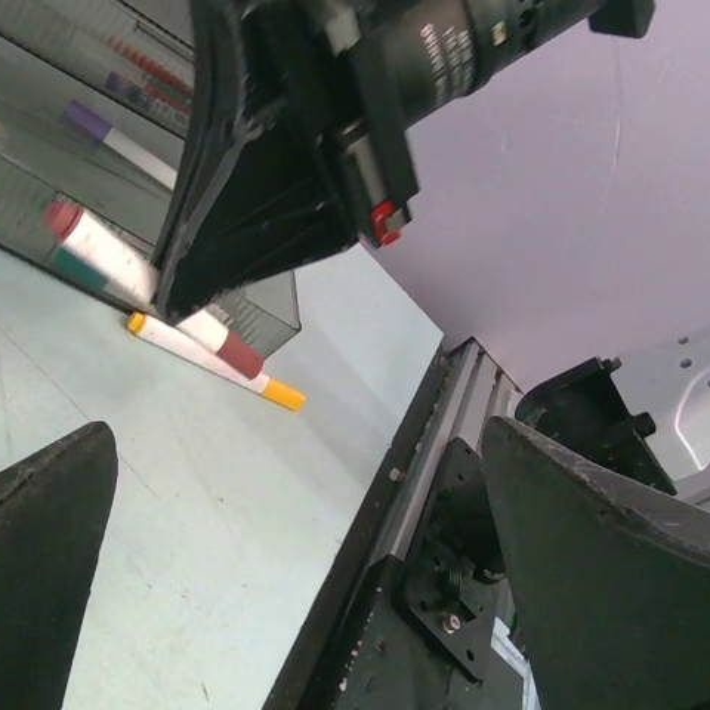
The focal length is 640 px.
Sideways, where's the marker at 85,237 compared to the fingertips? 7.1 centimeters left
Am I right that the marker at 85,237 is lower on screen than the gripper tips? no
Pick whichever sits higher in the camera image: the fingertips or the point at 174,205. the point at 174,205
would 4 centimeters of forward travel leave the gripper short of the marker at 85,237 yes
